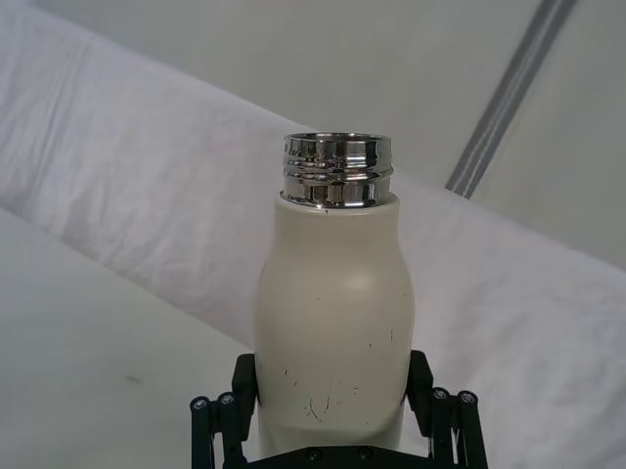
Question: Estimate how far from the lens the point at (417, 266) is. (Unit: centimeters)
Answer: 54.2

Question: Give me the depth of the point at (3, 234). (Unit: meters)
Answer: 0.542

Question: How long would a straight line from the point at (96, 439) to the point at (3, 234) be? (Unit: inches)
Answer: 15.4

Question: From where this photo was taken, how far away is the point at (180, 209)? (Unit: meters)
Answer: 0.616

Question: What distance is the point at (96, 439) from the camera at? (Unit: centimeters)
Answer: 31.0

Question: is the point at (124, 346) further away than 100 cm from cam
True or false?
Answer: false

